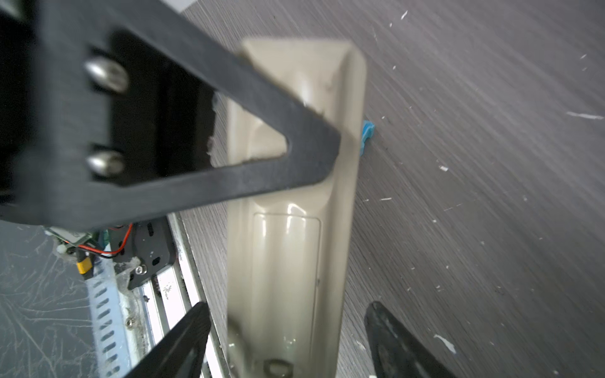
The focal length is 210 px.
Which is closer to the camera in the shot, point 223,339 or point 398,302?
point 398,302

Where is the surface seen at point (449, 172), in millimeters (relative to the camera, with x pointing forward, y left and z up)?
(192, -145, 16)

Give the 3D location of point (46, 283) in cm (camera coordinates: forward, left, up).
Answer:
(26.1, 30.0, -10.7)

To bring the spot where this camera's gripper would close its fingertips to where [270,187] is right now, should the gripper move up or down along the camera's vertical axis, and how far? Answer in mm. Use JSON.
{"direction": "up", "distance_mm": 51}

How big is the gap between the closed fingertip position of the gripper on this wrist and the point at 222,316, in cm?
14.6

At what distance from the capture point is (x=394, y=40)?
0.782ft

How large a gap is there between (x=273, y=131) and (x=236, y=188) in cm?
2.0

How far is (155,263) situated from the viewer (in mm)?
232

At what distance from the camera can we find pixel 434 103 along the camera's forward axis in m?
0.210

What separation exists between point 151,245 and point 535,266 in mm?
347

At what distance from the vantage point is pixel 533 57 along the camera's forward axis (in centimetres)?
19.9

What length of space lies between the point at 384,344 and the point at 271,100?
0.289 feet

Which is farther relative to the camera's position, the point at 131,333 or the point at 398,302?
the point at 131,333

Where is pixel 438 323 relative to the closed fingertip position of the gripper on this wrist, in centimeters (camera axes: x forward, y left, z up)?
(7.3, -11.9, -4.7)

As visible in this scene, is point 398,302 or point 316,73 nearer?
point 316,73

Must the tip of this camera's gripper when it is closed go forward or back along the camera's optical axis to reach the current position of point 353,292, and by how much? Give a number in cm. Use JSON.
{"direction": "forward", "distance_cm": 9.2}

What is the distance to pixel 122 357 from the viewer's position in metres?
0.216

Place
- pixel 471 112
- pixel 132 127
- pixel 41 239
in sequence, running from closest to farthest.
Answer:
pixel 132 127, pixel 471 112, pixel 41 239

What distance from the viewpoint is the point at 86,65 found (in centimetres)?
5.0

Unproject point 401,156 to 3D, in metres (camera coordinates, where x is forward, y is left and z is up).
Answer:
(0.205, -0.109, 0.032)

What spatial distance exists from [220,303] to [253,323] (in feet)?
0.527

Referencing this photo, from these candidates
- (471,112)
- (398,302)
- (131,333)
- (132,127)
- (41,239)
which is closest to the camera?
(132,127)

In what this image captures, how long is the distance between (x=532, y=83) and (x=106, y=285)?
1.558 ft

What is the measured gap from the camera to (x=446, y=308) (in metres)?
0.168

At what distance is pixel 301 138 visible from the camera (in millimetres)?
61

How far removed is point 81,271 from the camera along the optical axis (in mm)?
217
